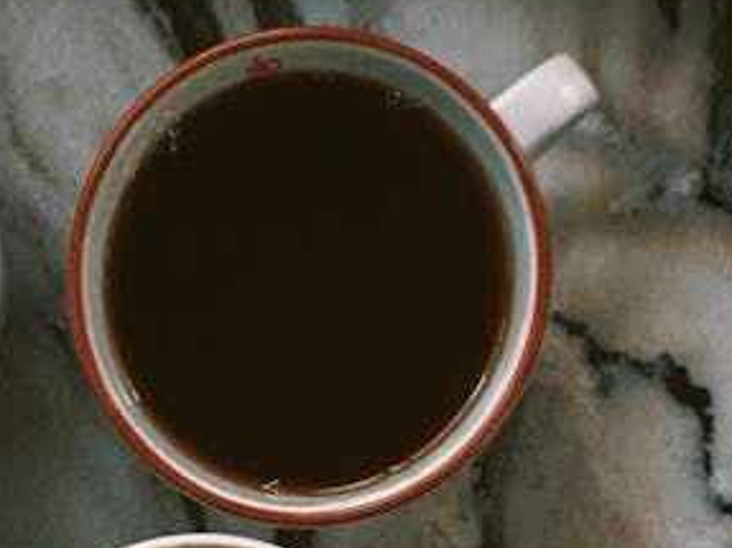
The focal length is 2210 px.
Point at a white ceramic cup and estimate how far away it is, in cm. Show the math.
Location: (468, 123)
Opposite edges: (116, 424), (564, 57)
Size in the image = √((564 - 116)² + (424 - 57)²) = 579 px
Real size ≈ 10.8 cm
Depth = focal length × real size / size in the image = 2210 × 10.8 / 579 = 41.2 cm
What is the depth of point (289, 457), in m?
0.431
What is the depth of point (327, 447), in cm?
43.1
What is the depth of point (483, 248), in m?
0.422
